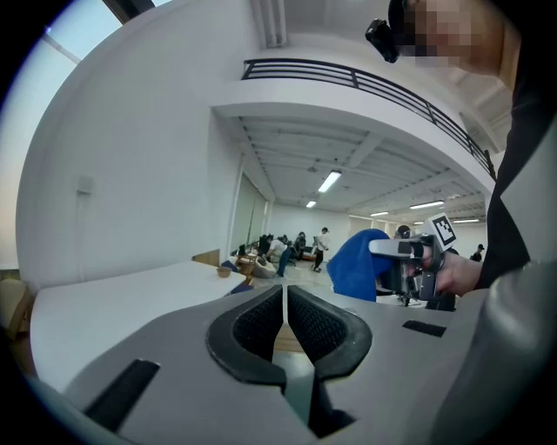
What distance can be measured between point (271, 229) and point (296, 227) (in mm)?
1011

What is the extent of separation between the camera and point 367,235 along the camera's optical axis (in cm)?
21.4

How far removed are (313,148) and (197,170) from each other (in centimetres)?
186.4

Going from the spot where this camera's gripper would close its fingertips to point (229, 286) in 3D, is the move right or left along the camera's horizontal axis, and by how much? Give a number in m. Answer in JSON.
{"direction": "left", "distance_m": 0.340}

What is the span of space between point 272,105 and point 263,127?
75.8 cm

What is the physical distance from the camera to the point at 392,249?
0.590ft

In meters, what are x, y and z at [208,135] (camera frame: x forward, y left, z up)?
(1.213, 0.825, 0.977)

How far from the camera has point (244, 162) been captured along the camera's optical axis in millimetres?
2406

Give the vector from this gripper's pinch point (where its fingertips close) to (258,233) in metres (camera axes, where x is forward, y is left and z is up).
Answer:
(4.944, 0.930, -0.412)

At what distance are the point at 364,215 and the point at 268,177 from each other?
13.758ft

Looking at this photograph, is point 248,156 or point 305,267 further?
point 305,267

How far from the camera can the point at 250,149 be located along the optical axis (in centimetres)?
227.4

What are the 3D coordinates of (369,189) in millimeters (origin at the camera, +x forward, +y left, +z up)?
(3420, -2593, 938)

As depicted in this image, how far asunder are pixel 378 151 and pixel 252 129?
208.1cm

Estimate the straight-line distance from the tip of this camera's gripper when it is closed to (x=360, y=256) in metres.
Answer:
0.16

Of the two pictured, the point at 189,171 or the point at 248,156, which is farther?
the point at 248,156

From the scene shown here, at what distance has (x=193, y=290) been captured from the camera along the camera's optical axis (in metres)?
0.61

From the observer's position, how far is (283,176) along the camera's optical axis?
11.990 feet

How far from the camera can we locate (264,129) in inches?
70.89

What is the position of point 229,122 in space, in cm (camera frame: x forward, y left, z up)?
(139.2, 67.5, 128.6)

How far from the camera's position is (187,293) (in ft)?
1.85

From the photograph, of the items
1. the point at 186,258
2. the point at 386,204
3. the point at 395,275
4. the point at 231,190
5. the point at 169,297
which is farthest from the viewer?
the point at 386,204

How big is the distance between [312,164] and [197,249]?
264.4 cm

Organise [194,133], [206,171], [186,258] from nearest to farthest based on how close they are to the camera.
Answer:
[194,133]
[186,258]
[206,171]

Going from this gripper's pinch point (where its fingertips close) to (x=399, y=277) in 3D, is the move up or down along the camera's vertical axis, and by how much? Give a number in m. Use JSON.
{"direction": "down", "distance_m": 0.045}

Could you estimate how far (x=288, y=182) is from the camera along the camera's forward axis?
13.151ft

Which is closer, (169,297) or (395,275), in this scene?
(395,275)
